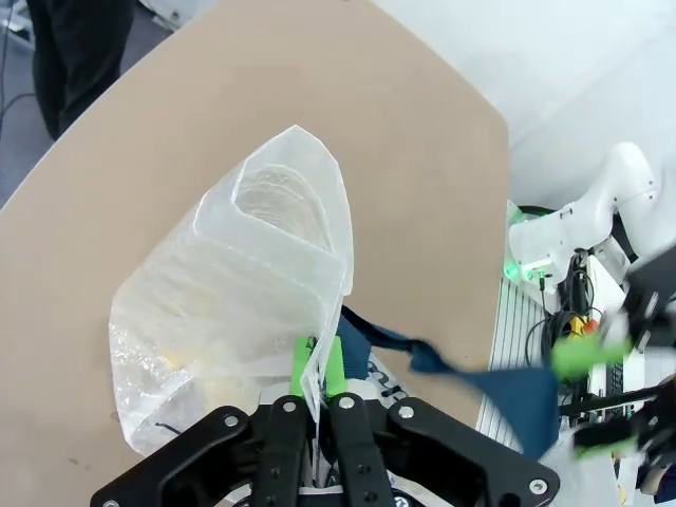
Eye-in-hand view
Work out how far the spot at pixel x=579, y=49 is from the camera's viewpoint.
Approximately 1.071m
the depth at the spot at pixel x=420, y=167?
Approximately 0.545m
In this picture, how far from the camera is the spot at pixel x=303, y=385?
Approximately 0.118m
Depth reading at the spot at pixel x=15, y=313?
Approximately 0.235m
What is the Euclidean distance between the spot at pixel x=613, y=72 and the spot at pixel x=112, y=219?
Approximately 1.638m
